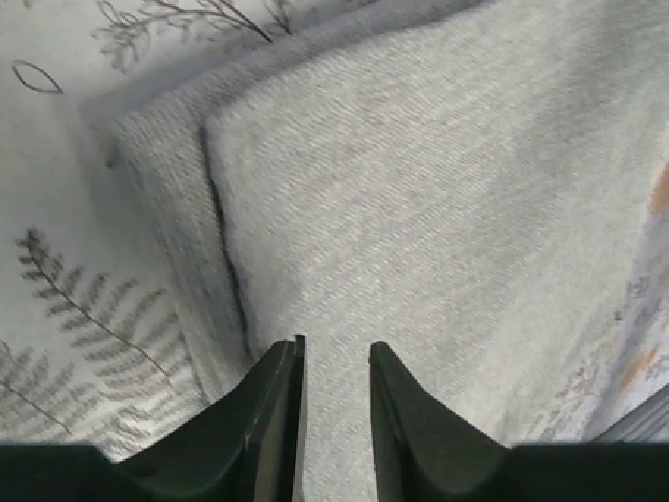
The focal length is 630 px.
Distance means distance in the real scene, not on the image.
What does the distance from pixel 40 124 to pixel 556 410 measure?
375 millimetres

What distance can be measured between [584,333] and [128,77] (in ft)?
1.059

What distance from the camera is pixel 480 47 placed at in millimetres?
166

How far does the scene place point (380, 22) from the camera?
14.2 centimetres

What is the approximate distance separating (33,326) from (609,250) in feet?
0.952

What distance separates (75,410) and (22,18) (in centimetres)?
8.1

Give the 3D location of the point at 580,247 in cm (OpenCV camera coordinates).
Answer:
(11.6, -0.2, 29.4)

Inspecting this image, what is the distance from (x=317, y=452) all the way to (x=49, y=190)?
128 mm

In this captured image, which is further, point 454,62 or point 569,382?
point 569,382

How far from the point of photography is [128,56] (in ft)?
0.364

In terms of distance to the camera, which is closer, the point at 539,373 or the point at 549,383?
the point at 539,373

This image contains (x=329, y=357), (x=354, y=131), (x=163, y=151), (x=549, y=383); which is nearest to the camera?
(x=163, y=151)

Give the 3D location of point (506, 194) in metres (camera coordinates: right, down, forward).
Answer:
(0.060, -0.020, 0.220)

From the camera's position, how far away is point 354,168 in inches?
6.07

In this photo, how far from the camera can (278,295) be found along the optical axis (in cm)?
15.6

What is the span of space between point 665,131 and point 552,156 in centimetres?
12.1

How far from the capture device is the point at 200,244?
0.441 ft

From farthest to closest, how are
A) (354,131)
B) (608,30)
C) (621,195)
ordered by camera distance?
(621,195)
(608,30)
(354,131)

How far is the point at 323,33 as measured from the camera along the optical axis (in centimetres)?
13.4

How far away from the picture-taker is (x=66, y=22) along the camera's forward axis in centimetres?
10.2

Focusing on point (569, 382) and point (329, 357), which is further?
point (569, 382)

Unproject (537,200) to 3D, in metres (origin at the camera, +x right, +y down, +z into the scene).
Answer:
(0.077, -0.019, 0.238)

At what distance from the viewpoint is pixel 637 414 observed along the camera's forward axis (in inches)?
24.31
